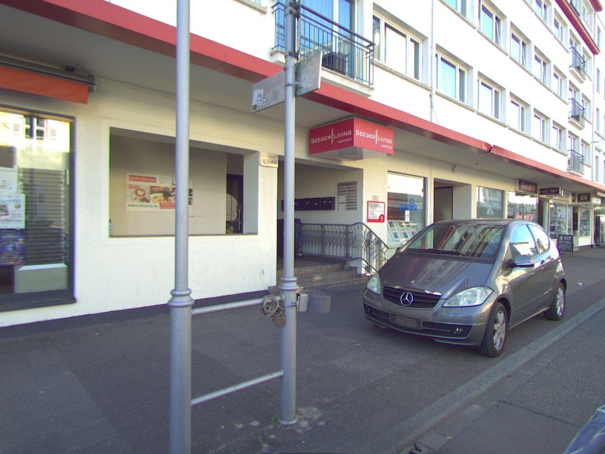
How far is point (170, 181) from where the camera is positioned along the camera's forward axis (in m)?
7.95

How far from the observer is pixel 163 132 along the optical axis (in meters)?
5.77

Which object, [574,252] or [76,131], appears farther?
[574,252]

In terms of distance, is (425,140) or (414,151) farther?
(414,151)

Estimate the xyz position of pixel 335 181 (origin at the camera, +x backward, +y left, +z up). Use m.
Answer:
(-9.71, -0.87, 1.14)

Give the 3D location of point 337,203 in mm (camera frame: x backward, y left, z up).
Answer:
(-9652, -917, 573)

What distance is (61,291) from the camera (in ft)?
16.3

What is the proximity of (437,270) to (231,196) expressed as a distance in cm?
567

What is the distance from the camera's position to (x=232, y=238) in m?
6.63

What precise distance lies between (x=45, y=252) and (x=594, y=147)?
30.8 meters

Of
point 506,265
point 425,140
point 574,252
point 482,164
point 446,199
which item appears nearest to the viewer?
point 506,265

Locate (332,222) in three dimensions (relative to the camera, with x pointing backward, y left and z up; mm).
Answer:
(-9785, -798, 121)

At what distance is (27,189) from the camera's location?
192 inches

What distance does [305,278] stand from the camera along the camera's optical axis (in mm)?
8057

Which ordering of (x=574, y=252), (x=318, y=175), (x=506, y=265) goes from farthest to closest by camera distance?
(x=574, y=252) > (x=318, y=175) > (x=506, y=265)

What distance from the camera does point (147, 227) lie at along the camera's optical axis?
300 inches

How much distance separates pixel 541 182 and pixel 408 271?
16561 millimetres

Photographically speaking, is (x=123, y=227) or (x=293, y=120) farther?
(x=123, y=227)

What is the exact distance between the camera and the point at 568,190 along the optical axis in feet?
66.5

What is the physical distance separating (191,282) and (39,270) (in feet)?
6.71

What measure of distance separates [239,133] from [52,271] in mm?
3510

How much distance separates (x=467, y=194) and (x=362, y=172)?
6.02 meters

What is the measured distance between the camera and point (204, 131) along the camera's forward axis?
20.5 feet
